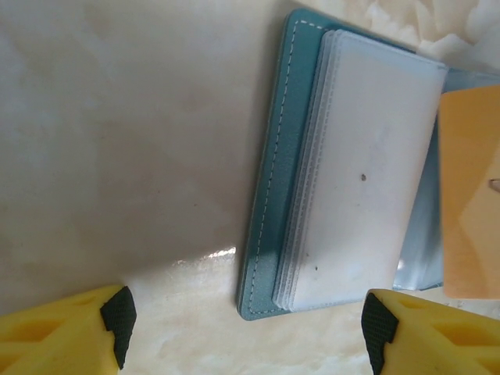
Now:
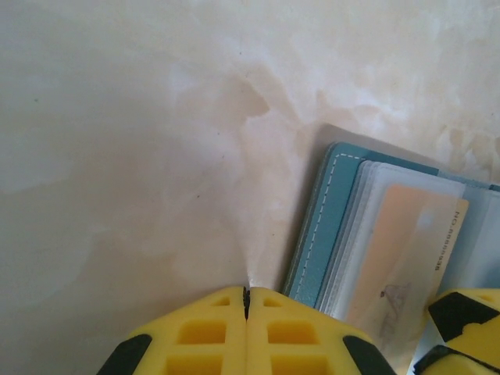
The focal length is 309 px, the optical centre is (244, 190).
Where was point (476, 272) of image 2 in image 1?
[415, 151]
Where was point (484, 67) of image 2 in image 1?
out of view
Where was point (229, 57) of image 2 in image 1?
out of view
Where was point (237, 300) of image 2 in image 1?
on the gripper
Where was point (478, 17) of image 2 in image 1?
out of view
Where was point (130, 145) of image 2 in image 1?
out of view
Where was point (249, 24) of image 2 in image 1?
out of view
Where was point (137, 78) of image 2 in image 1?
out of view
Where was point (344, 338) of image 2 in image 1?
on the gripper
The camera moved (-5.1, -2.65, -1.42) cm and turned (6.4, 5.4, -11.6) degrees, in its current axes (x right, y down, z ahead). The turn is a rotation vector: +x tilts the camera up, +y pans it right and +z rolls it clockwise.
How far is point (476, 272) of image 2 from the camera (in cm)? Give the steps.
In image 1: (415, 151)
Lens distortion: small
Corrected for the turn = (415, 151) rotated by (-6.4, -5.4, 11.6) degrees = (379, 217)
Parallax in x = 379 - 476 = -97 px
Pixels from centre = 379 - 244 = 135 px
Depth = (focal length * move right - pixels from centre * move ahead) / parallax = (309 * (-5.1) - 135 * (-1.42)) / (-97) = (-1575.9 - (-191.7)) / (-97) = -1384.2 / (-97) = 14.3 cm
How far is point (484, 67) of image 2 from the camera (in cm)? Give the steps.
In image 1: out of view, so can't triangulate
Depth by eye ~ 12.1 cm
